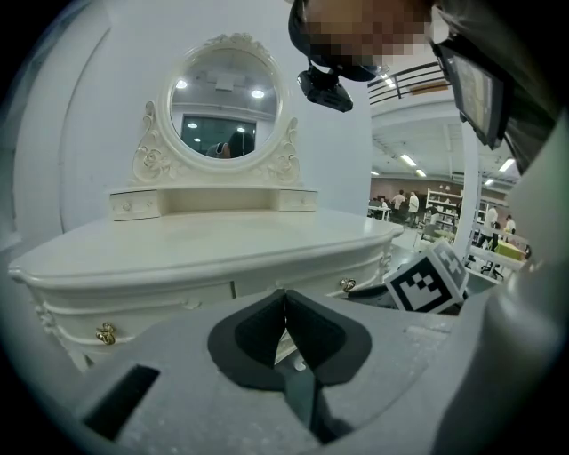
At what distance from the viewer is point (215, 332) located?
51mm

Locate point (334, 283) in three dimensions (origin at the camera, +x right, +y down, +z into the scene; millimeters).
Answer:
(91, 106, 225)

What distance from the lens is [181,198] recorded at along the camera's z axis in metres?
0.373

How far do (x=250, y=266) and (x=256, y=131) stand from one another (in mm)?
572

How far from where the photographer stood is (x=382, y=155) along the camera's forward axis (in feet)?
11.432

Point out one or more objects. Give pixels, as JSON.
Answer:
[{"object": "oval mirror", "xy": [228, 115]}]

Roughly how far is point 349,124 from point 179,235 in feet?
3.382

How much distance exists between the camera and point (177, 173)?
37.4 cm

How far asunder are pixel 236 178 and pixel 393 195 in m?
5.474

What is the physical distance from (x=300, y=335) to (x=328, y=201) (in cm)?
72.5

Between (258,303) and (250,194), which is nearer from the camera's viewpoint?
(258,303)

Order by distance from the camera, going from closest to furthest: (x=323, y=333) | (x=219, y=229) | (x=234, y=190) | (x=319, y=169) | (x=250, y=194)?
1. (x=323, y=333)
2. (x=219, y=229)
3. (x=234, y=190)
4. (x=250, y=194)
5. (x=319, y=169)

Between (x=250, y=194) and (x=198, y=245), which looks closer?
(x=198, y=245)

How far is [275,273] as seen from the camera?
0.170 meters

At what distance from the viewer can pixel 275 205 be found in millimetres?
484

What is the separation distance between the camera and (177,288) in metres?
0.119

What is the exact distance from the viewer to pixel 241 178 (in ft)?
1.573

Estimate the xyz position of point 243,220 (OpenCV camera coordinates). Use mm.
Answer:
(-98, -9, 313)
